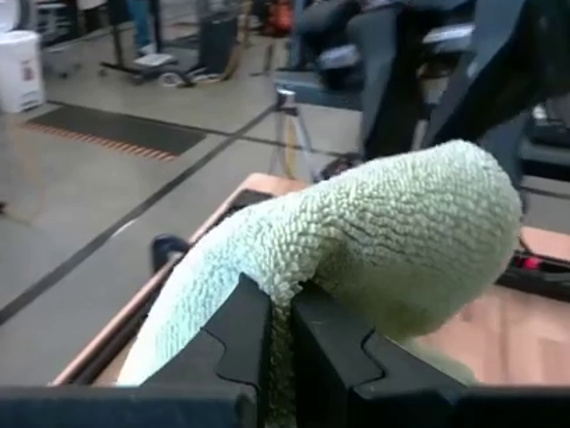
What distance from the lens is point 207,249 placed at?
0.104 metres

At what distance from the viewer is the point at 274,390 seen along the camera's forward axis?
91 mm

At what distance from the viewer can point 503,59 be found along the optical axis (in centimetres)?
19.9

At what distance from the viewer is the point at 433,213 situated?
10.6 centimetres

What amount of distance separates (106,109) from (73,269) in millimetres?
2097

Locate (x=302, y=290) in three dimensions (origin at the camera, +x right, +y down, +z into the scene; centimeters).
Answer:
(0.3, 1.6, 9.4)

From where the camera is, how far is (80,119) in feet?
11.104

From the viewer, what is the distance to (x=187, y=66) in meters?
4.467

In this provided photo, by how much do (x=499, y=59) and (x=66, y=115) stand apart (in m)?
3.821

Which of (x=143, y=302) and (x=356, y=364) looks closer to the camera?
(x=356, y=364)

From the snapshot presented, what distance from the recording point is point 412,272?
10.8 cm

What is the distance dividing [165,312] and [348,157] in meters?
2.075

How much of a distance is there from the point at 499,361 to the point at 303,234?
1.764ft

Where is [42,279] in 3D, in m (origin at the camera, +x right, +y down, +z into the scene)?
(-1.038, 0.279, 1.829)

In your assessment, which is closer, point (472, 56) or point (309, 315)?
point (309, 315)

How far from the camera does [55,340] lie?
5.091ft

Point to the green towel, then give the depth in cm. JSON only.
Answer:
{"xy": [274, 267], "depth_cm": 9.5}

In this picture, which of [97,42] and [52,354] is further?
[97,42]
